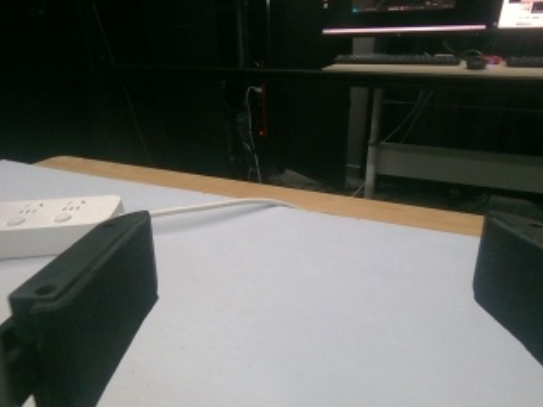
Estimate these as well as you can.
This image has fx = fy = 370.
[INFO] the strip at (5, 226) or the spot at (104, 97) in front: strip at (5, 226)
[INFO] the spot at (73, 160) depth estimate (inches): 27.2
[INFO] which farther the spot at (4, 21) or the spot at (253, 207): spot at (4, 21)
